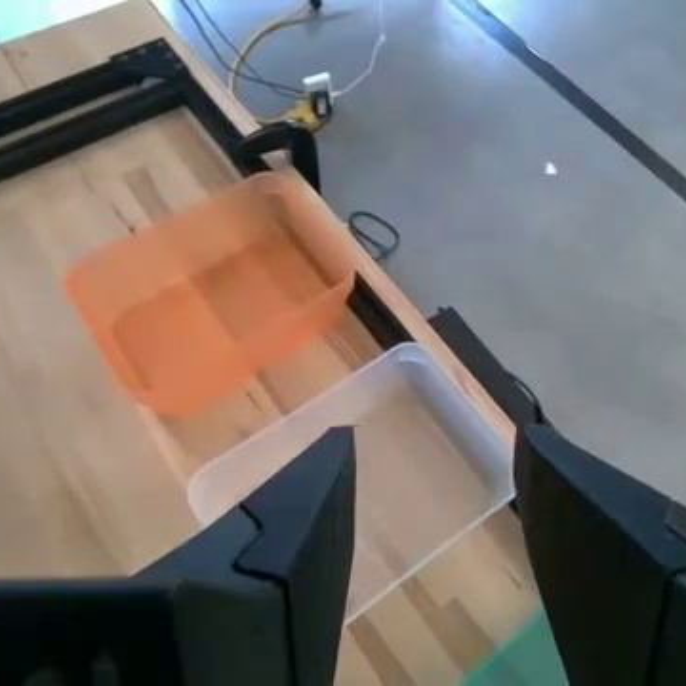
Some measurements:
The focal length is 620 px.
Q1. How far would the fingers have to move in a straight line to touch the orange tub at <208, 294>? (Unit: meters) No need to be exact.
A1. 0.44

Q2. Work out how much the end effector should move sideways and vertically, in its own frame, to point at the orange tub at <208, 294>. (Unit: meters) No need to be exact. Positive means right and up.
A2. (-0.16, -0.09)

